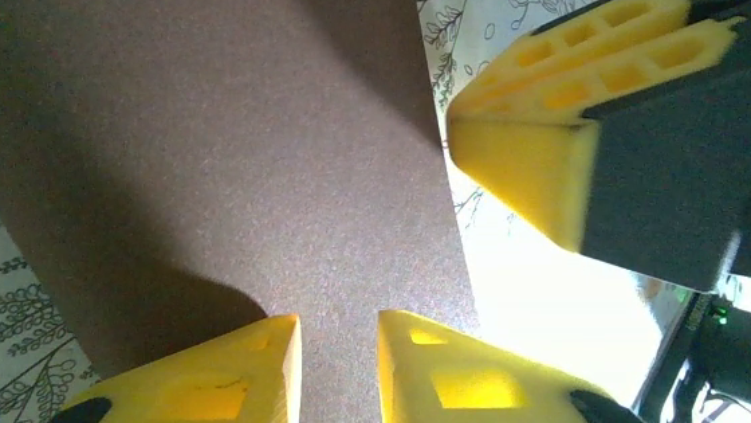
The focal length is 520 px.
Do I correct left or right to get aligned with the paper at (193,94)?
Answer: Left, I think.
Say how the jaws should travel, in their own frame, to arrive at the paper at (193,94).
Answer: Move the gripper 2.8 cm left, 3.8 cm up and 2.4 cm forward.
